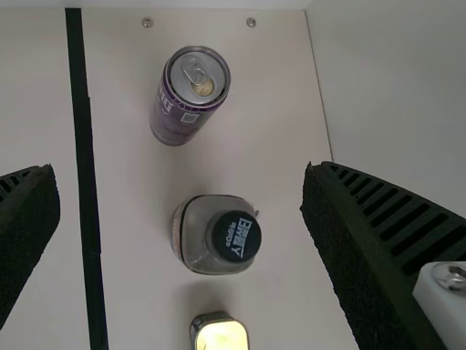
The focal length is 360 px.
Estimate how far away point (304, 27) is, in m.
0.51
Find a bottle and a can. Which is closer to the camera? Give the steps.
Bottle: pixel (215, 228), depth ≈ 25.9 cm
Can: pixel (194, 84), depth ≈ 29.1 cm
Comparison: 25.9 < 29.1
Closer to the camera: bottle
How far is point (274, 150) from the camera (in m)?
0.46
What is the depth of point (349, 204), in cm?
9.0
